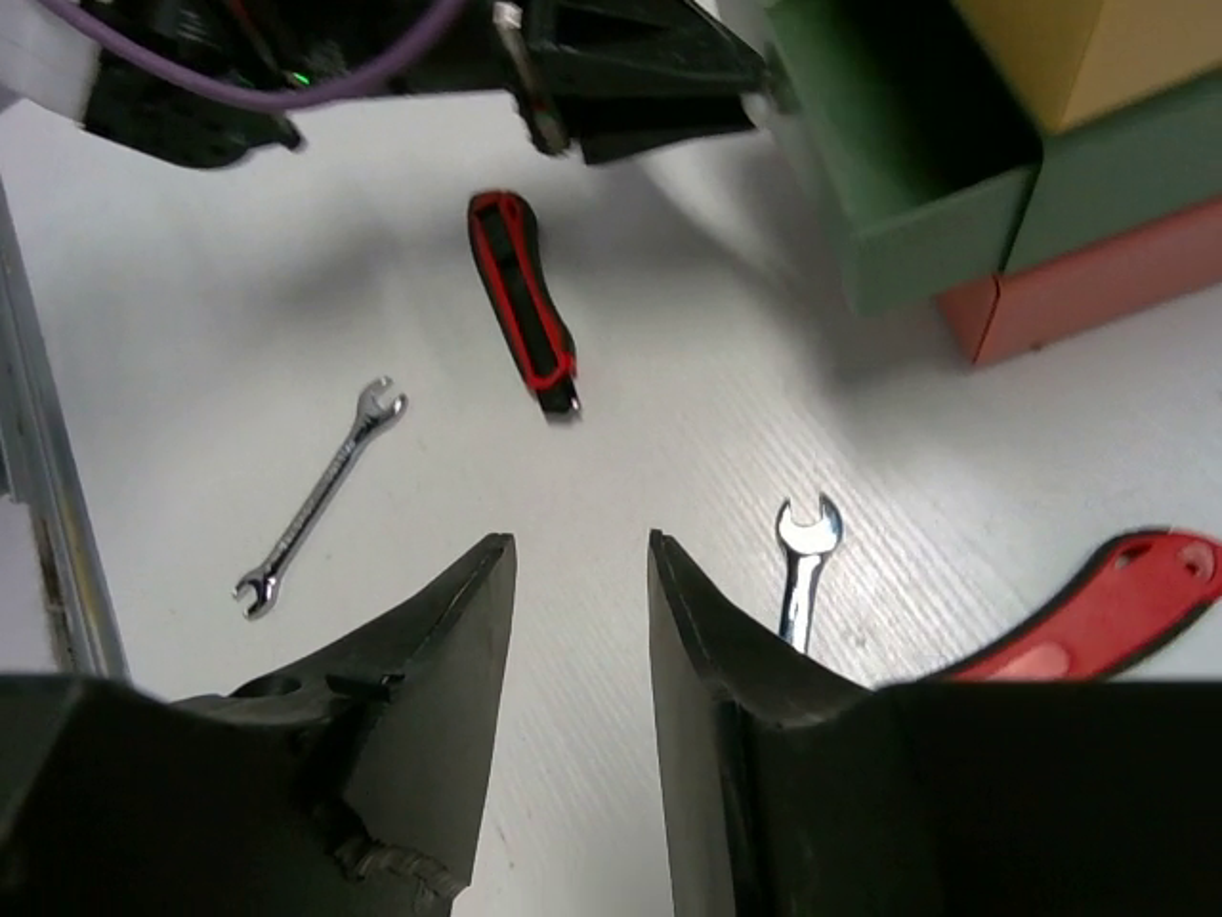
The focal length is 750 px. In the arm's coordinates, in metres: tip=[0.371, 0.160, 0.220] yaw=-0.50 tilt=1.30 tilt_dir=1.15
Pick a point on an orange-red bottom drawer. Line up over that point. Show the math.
Orange-red bottom drawer: at (1108, 277)
Going straight down, the gripper lands at: (710, 683)
Offset right in the image: about 0.172 m
Offset up in the image: about 0.143 m
Image right, in the arm's axes = (cos(yaw), sin(yaw)) = (cos(-0.50), sin(-0.50)) = (0.878, -0.479)
Image up, in the arm's axes = (-sin(yaw), cos(yaw)) = (0.479, 0.878)
Move = offset right * image right + offset up * image up = 0.172 * (0.878, -0.479) + 0.143 * (0.479, 0.878) = (0.220, 0.043) m
New position = tip + move = (0.371, 0.160) + (0.220, 0.043) = (0.591, 0.203) m
Distance to move = sqrt(0.220^2 + 0.043^2) = 0.224 m
Lined up to begin with (within 0.02 m)? 0.224 >= 0.02, so no
